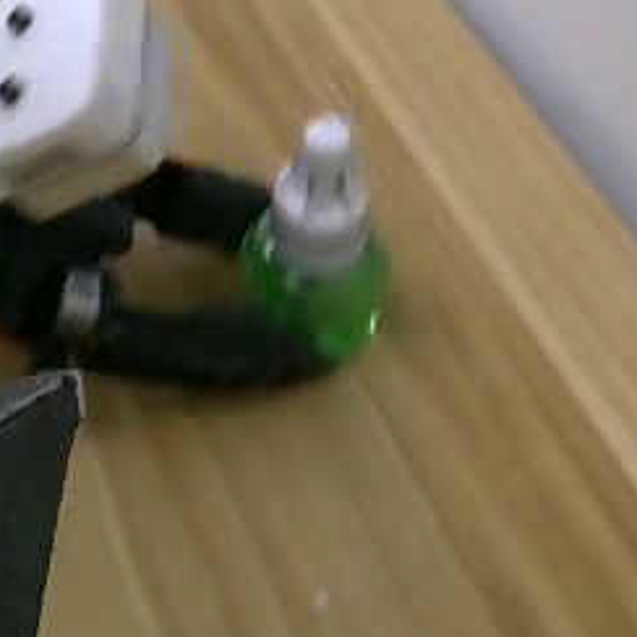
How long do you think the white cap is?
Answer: 4.5 cm
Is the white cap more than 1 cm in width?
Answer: yep
